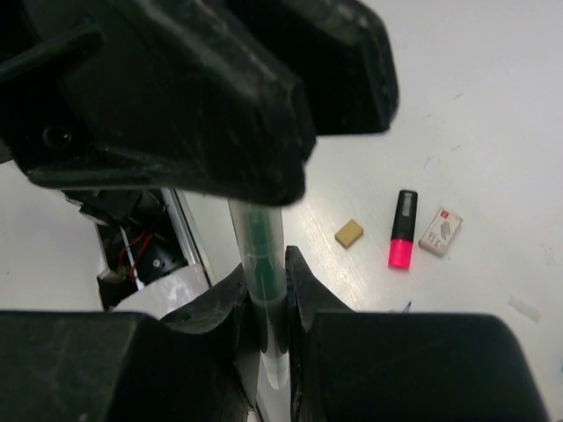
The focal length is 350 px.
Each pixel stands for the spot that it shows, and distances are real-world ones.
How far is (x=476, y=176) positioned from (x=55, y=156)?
0.486 meters

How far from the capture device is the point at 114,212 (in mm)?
395

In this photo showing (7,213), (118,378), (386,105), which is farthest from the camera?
(7,213)

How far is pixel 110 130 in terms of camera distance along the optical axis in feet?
0.246

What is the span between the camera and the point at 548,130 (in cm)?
46.9

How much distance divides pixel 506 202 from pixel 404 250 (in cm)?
15.2

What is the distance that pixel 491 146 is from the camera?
1.549 ft

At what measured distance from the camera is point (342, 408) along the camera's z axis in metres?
0.029

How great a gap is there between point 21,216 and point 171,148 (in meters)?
0.635

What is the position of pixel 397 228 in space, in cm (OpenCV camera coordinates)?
(13.7, 2.5, 43.8)

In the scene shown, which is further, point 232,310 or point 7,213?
point 7,213

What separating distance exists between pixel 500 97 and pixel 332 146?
0.255 m

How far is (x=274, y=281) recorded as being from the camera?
0.094 meters

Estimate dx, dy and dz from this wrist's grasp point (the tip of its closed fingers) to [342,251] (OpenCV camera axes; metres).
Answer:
(0.075, 0.036, 0.302)

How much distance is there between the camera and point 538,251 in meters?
0.413

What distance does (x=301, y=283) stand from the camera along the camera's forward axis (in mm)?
99

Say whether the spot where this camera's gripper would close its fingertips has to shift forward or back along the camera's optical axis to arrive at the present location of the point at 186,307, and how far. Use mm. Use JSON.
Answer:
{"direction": "back", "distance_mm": 68}

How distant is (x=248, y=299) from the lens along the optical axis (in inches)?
3.41

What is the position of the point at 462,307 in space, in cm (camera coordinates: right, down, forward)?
(20.4, 11.7, 40.4)

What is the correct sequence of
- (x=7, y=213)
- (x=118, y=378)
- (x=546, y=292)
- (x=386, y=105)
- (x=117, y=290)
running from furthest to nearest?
1. (x=7, y=213)
2. (x=117, y=290)
3. (x=546, y=292)
4. (x=386, y=105)
5. (x=118, y=378)

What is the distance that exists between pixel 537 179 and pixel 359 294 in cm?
27.9

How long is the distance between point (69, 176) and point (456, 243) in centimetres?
44.1

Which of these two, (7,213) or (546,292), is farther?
(7,213)

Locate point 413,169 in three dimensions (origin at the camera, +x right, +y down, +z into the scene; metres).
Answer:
(0.171, -0.054, 0.478)

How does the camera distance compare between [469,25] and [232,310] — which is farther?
[469,25]

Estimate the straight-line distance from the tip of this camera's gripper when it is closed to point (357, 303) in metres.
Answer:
0.305

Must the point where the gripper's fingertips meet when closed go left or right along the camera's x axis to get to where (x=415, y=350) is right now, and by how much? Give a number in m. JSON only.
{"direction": "right", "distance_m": 0.018}
